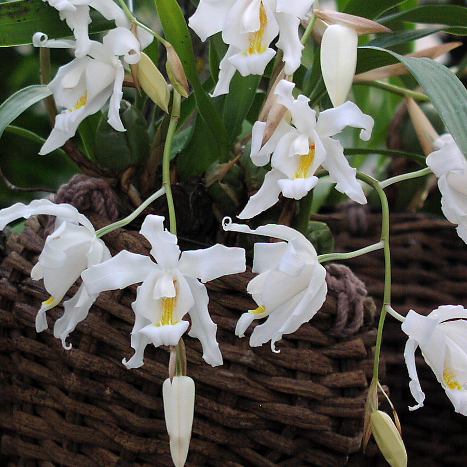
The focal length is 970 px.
What's the biggest dimension of the brown rope knot seen at (346, 299)? Answer in centimetres. Round it.
4 cm
Let me know whether the white orchid flower seen at (168, 290) exceeds 10 cm in width.
No
How far off is the green leaf seen at (189, 62) from whoever took this picture? Answer in centimetres. Round it.
62 cm
